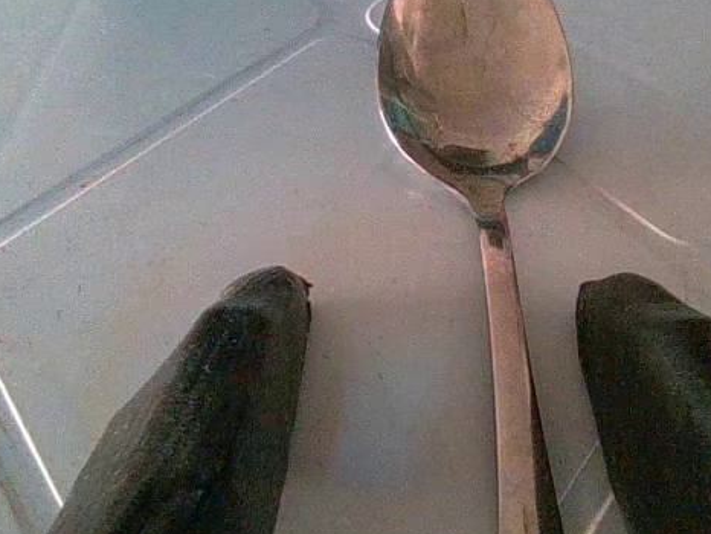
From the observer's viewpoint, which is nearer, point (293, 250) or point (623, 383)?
point (623, 383)

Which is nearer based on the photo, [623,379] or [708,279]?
[623,379]

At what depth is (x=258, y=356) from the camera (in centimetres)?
8.0

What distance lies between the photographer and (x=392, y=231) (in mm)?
113

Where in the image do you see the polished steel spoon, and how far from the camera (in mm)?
(478,92), 116 mm

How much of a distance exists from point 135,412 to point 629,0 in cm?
15.2

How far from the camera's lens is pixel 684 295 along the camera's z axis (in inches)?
4.11

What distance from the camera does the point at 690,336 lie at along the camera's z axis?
0.236ft

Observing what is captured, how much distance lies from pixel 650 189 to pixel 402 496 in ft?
0.251

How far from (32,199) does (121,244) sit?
0.022 metres

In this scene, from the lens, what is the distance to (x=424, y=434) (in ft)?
0.302

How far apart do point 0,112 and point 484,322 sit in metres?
0.110

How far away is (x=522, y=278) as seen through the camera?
10.6cm

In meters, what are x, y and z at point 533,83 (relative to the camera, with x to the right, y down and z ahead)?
(0.034, -0.035, 0.116)

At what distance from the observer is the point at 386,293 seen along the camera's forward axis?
0.106 m

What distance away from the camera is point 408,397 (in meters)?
0.095

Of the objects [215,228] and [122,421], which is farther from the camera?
[215,228]

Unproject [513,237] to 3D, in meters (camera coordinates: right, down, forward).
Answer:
(0.029, -0.006, 0.111)
